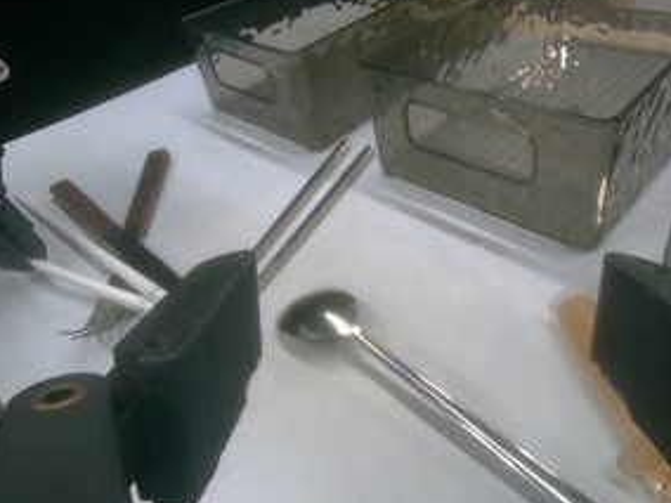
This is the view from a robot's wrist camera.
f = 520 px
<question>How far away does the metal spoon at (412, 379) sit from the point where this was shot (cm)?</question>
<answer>22.2 cm</answer>
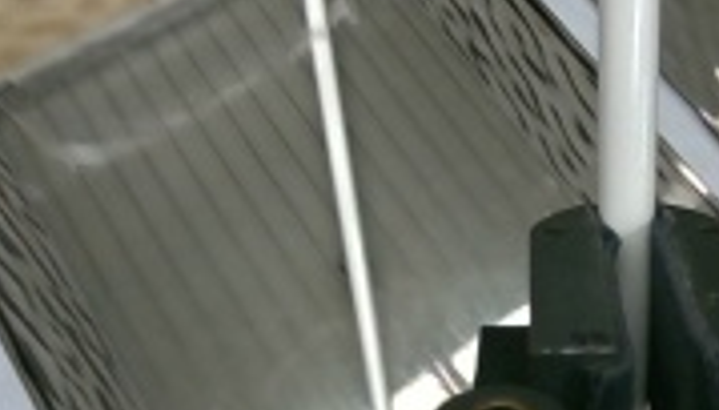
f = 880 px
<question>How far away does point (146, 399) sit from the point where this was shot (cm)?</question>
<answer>28.0 cm</answer>
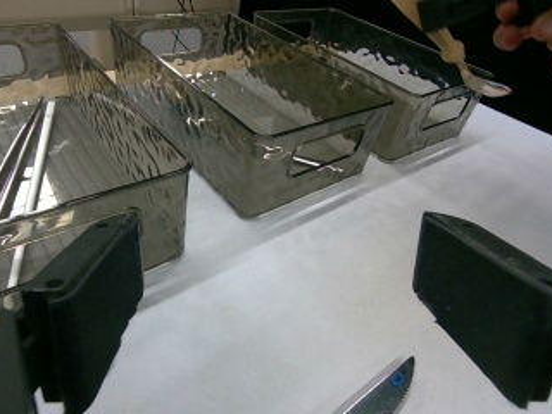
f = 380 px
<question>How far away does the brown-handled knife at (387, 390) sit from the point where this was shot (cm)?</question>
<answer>20.6 cm</answer>
